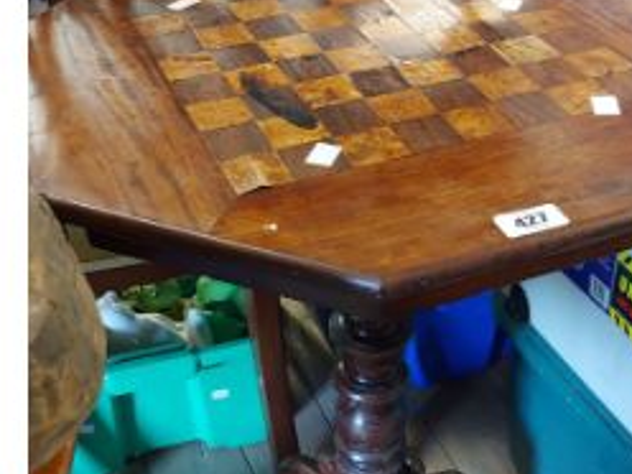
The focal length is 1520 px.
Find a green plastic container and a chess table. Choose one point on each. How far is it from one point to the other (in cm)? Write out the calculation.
Green plastic container: pixel (172, 406), depth: about 158.4 cm
Chess table: pixel (406, 174), depth: about 98.6 cm
Difference across the image: about 28.6 cm
Depth difference = 158.4 - 98.6 = 59.8 cm
Total distance = sqrt(difference across the image^2 + depth difference^2) = sqrt(28.6^2 + 59.8^2) = 66.3 cm
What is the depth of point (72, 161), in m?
0.993
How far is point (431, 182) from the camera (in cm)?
97.9
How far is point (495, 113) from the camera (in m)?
1.051
